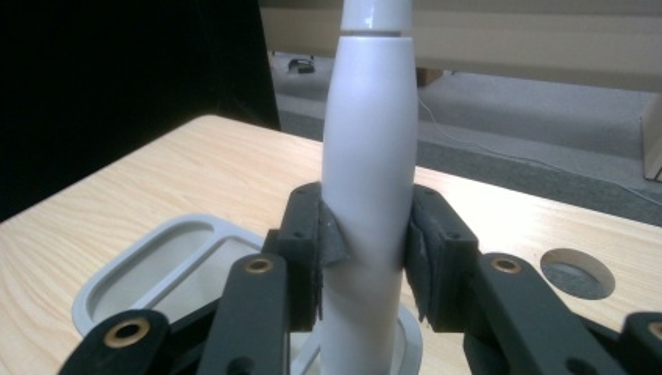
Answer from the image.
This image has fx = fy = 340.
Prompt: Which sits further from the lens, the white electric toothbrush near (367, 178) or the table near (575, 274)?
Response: the table

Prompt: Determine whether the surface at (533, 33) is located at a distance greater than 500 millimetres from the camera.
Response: yes

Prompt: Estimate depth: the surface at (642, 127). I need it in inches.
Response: 59.0 inches

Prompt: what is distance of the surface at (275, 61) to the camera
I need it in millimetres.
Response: 2417 millimetres

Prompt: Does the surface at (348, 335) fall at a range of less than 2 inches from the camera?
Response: no

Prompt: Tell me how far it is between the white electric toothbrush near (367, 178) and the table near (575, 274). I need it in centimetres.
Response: 28.8 centimetres

